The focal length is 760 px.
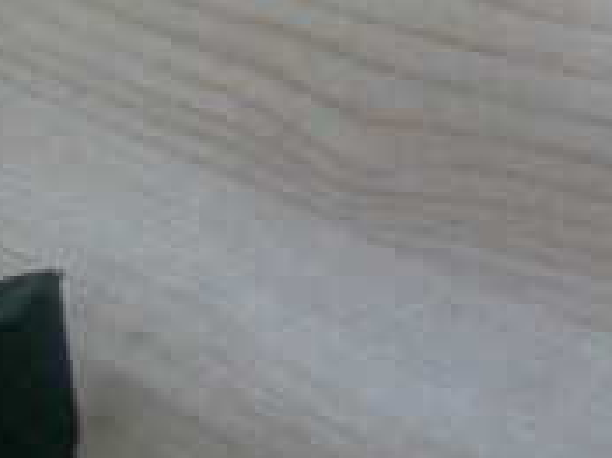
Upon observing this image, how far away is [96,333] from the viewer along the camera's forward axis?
104 mm

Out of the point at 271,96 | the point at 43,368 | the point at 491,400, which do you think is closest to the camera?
the point at 43,368

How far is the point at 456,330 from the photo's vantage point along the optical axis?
100 mm

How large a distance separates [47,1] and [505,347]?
0.096m

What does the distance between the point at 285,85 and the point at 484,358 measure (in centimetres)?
5.3

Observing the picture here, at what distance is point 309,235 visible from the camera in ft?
0.356

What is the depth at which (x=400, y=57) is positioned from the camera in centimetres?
12.2

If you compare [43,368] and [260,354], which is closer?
[43,368]

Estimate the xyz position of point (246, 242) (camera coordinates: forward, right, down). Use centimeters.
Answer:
(10.9, -0.8, 0.2)

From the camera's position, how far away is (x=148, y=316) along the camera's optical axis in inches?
4.13

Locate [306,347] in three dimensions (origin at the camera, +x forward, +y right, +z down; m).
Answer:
(0.101, 0.000, 0.016)

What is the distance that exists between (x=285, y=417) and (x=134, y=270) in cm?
3.0

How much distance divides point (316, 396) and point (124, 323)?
0.092 feet

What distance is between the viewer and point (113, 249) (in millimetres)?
110

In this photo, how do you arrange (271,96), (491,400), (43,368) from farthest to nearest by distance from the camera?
(271,96), (491,400), (43,368)

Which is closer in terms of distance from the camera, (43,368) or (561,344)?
(43,368)

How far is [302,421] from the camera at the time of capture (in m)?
0.096

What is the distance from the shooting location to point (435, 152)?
0.372 feet

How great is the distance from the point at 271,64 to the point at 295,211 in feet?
0.091

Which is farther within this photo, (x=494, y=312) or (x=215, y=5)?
(x=215, y=5)

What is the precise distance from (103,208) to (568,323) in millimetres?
68

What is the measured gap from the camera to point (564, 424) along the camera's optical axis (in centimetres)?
9.2

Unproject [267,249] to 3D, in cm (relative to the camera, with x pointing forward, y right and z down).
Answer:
(10.8, -0.5, 0.3)
